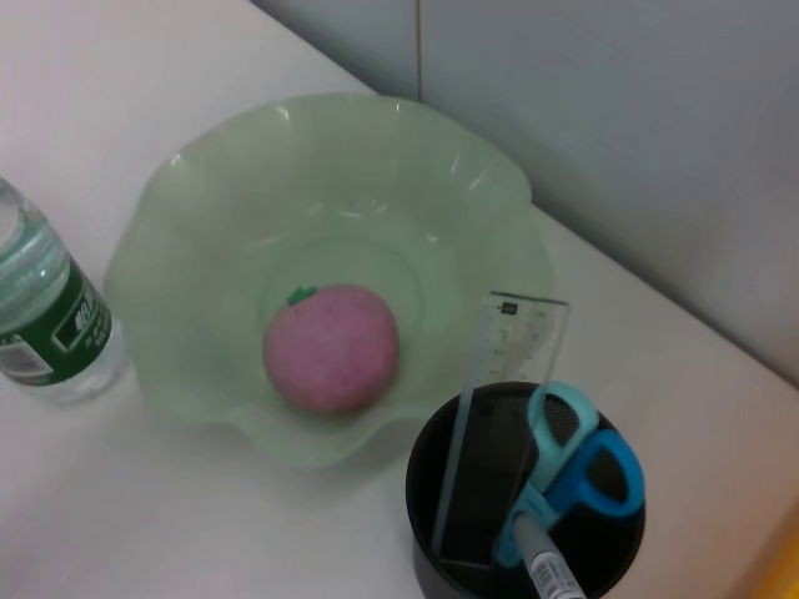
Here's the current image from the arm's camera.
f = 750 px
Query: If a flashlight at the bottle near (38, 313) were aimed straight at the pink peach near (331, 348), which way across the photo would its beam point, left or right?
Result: right
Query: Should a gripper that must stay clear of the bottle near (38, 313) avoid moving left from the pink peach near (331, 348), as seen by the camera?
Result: yes
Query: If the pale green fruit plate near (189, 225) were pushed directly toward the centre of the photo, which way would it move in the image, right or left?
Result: right
